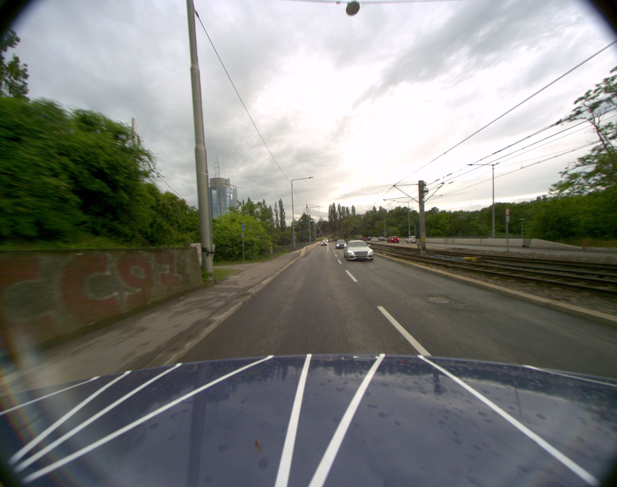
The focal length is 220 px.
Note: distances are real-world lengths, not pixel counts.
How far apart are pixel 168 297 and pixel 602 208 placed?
102 ft

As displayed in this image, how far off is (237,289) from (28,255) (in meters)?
4.69

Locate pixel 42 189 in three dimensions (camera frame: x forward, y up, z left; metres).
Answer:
(3.95, 1.03, 4.89)

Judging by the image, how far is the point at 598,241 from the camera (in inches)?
714

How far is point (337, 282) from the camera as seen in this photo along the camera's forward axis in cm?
845

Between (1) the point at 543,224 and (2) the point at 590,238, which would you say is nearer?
(2) the point at 590,238

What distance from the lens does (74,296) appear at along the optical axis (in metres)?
3.55

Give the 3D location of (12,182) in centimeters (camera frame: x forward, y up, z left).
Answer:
(382, 112, 526)

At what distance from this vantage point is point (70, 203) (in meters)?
4.42

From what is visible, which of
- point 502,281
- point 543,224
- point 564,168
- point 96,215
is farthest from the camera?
point 543,224

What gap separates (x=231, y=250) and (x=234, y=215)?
579 centimetres

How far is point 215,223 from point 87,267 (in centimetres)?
1568

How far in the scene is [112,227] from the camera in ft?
21.2

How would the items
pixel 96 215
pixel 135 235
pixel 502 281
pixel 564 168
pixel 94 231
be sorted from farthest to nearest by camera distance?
pixel 564 168, pixel 135 235, pixel 502 281, pixel 94 231, pixel 96 215

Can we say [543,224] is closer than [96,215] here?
No

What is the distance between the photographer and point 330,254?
2327 cm

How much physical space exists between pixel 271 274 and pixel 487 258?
43.2 feet

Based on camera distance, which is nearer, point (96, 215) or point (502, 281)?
point (96, 215)

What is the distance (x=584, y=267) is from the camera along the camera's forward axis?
9755 millimetres

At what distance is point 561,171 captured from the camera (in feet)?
68.0

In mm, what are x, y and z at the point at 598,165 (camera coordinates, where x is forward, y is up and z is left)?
(18224, 6790, -24317)

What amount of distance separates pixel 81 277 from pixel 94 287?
28cm

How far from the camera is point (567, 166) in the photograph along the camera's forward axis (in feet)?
66.5
